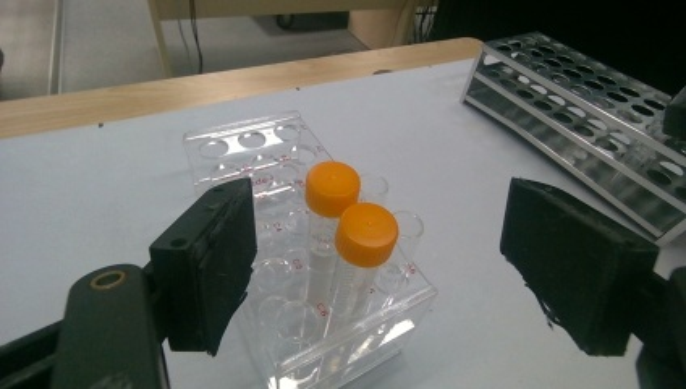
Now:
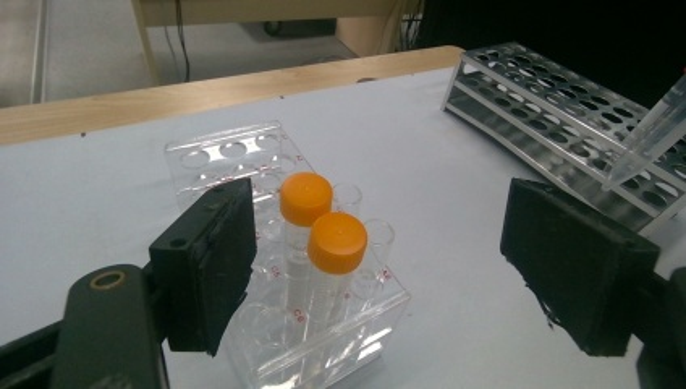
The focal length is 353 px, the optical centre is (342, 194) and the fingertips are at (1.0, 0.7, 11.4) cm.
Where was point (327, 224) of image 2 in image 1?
[356, 214]
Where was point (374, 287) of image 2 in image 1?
[399, 282]
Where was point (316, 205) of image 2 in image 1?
[343, 194]
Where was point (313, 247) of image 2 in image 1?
[341, 238]
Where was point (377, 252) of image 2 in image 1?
[403, 245]
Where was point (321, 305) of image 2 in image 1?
[345, 299]
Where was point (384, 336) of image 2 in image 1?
[405, 332]
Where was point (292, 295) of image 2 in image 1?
[313, 289]
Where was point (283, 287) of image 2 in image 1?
[304, 281]
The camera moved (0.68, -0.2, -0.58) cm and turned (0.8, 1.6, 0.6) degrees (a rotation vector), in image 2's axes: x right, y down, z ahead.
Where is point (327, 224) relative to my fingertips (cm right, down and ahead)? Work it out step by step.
Match in image 1: (356, 214)
Lens distortion: small
With the camera's turn undone = (356, 214) rotated by (-0.8, -1.6, -0.6) degrees = (346, 219)
Disparity in x = 346 - 327 = 19 px
Pixels from centre = 346 - 342 = 4 px
Depth = (focal length · move right - pixels from centre · move ahead) / disparity = (353 · 0.68 - 4 · (-0.58)) / 19 = (240.04 - (-2.32)) / 19 = 242.36 / 19 = 12.8 cm
Right of the camera = (x - centre x) · depth / focal length = (327 - 342) · 12.8 / 353 = -0.5 cm
Down from the camera = (y - centre y) · depth / focal length = (224 - 194) · 12.8 / 353 = 1.1 cm
From the fingertips = (right, down, depth) - fingertips = (-0.5, 1.1, 12.8) - (1.0, 0.7, 11.4) = (-1.5, 0.4, 1.4) cm
Between the fingers? maybe
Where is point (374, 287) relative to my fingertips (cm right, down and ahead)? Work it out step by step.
Match in image 1: (399, 282)
Lens distortion: small
With the camera's turn undone = (399, 282) rotated by (-0.8, -1.6, -0.6) degrees = (390, 286)
Disparity in x = 390 - 374 = 16 px
Pixels from centre = 390 - 342 = 48 px
Depth = (focal length · move right - pixels from centre · move ahead) / disparity = (353 · 0.68 - 48 · (-0.58)) / 16 = (240.04 - (-27.84)) / 16 = 267.88 / 16 = 16.7 cm
Right of the camera = (x - centre x) · depth / focal length = (374 - 342) · 16.7 / 353 = 1.5 cm
Down from the camera = (y - centre y) · depth / focal length = (287 - 194) · 16.7 / 353 = 4.4 cm
From the fingertips = (right, down, depth) - fingertips = (1.5, 4.4, 16.7) - (1.0, 0.7, 11.4) = (0.5, 3.7, 5.3) cm
Between the fingers? no
